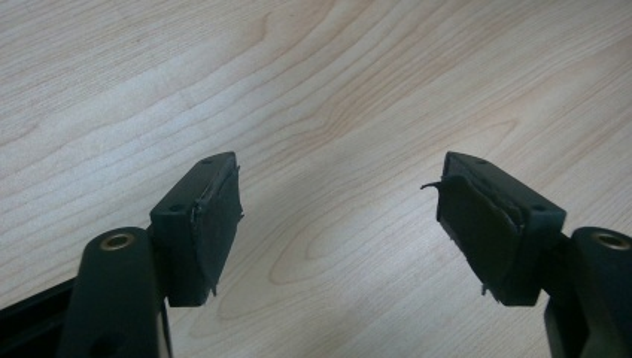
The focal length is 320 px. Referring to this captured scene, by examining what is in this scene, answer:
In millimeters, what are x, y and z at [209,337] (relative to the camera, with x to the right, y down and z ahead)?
(-51, 75, 153)

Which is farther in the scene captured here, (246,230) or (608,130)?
(608,130)

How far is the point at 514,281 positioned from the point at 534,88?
0.178 meters

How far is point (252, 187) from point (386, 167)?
7.4 centimetres

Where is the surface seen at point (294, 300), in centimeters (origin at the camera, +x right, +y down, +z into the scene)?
(-1.1, 6.1, 16.1)

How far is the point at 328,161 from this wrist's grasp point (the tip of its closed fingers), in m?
0.067

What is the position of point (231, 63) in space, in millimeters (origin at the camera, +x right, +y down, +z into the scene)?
(-47, -65, 180)

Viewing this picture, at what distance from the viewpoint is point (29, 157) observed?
0.515 ft

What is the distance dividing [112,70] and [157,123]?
0.038 metres

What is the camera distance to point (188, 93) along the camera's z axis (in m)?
0.174

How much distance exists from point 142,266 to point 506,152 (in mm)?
200

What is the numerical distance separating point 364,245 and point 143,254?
123 millimetres

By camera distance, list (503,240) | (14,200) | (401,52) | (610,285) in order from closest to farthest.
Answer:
(610,285) < (503,240) < (14,200) < (401,52)

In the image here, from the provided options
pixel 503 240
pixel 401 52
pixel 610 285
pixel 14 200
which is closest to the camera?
pixel 610 285

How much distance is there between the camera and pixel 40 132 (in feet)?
0.525

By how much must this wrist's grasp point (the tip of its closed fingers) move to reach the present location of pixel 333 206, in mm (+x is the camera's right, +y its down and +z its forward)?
(-1, 13, 62)

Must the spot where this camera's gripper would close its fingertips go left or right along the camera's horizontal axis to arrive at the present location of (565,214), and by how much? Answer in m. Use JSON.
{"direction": "right", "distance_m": 0.044}

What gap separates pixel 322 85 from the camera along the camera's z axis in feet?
0.608

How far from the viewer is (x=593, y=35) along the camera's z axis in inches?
8.66

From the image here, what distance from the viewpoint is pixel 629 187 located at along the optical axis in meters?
0.201

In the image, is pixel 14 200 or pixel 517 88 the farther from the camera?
pixel 517 88

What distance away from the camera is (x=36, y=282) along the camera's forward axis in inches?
5.81

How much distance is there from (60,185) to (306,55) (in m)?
0.144

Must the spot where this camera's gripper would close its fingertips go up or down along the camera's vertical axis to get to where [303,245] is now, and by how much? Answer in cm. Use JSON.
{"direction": "down", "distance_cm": 3.2}

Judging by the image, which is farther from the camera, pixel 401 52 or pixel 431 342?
pixel 401 52

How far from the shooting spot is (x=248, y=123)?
6.90 inches

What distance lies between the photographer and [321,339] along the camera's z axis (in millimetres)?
160
